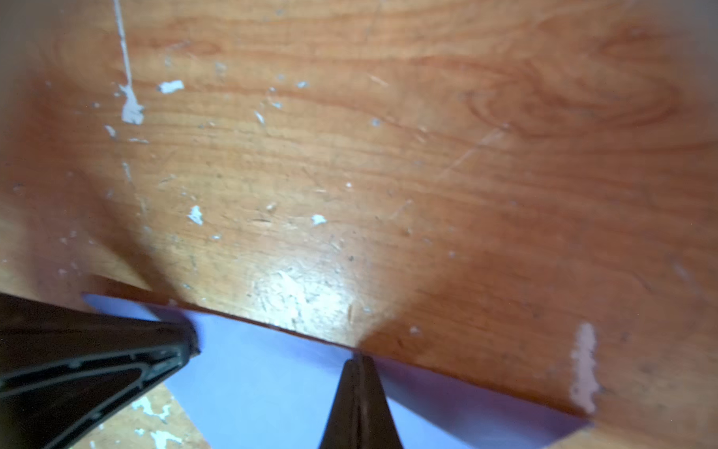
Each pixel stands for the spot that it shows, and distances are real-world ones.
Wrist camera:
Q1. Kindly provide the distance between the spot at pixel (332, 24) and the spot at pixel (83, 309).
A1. 16.9 cm

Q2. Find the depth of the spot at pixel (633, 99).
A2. 6.4 cm

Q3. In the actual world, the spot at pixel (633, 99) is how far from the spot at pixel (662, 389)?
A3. 7.5 cm

